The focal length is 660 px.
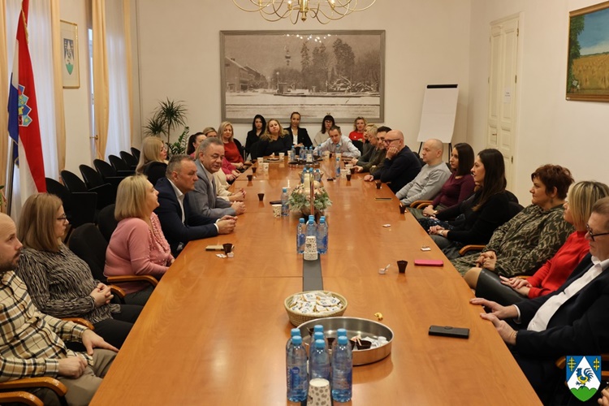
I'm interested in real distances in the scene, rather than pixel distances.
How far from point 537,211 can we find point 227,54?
8.75 m

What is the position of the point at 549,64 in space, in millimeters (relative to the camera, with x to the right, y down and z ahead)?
(3077, -1740, 8281)

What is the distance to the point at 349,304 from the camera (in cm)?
304

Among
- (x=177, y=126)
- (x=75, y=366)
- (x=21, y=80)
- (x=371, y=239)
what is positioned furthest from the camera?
(x=177, y=126)

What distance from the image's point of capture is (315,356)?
2.12 meters

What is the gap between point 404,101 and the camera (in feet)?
40.2

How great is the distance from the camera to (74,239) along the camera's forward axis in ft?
12.9

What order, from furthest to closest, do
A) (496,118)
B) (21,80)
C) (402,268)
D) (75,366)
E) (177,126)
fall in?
(177,126) → (496,118) → (21,80) → (402,268) → (75,366)

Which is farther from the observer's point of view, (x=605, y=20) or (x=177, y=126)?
(x=177, y=126)

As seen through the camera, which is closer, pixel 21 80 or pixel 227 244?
pixel 227 244

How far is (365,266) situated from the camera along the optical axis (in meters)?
3.71

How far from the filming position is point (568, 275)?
3570 millimetres

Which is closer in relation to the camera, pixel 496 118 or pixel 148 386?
pixel 148 386

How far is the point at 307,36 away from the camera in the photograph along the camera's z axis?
476 inches

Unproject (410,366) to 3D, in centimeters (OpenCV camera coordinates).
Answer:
(38, 59, 238)

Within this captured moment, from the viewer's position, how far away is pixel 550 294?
133 inches

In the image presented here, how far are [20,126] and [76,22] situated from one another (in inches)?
130

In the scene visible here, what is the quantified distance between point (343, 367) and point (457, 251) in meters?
3.30

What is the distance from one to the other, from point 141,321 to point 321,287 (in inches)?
35.8

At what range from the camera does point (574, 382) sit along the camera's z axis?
266 centimetres

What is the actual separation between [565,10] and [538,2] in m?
0.86

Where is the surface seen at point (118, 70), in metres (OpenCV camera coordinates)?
(-3.03, -2.17, 10.75)

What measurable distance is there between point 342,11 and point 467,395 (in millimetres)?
10722
